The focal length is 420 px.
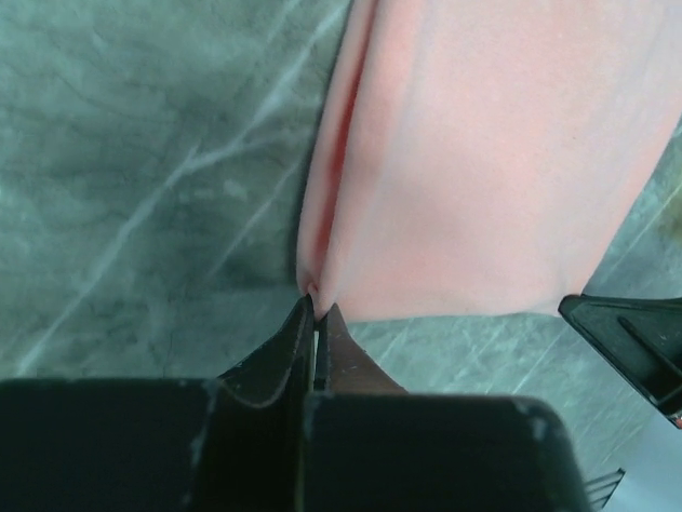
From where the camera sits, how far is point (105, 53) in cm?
10.2

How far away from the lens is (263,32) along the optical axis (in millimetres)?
120

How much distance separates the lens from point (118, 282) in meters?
0.125

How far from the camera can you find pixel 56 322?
120mm

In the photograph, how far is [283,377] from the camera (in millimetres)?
81

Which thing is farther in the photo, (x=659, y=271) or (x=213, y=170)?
(x=659, y=271)

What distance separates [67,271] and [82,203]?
20mm

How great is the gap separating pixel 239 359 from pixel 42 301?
0.226ft

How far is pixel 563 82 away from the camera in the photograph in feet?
0.628

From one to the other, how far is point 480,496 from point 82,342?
132 millimetres

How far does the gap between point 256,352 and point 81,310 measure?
64 mm

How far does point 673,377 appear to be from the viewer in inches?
10.02

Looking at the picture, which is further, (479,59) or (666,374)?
(666,374)

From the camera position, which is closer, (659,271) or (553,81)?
(553,81)

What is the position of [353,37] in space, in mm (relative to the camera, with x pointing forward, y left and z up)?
(133, -4, 69)

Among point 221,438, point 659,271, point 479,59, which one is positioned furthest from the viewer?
point 659,271

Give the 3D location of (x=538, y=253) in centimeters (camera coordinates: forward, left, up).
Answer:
(23.5, -11.0, 0.1)

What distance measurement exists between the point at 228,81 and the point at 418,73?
65 millimetres

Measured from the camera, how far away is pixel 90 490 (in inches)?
1.13

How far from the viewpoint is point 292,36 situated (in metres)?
0.125

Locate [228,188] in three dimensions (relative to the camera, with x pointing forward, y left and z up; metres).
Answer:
(0.133, 0.035, 0.021)

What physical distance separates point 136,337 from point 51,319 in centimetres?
2.5

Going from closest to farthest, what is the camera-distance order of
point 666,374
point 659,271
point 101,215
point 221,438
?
1. point 221,438
2. point 101,215
3. point 666,374
4. point 659,271
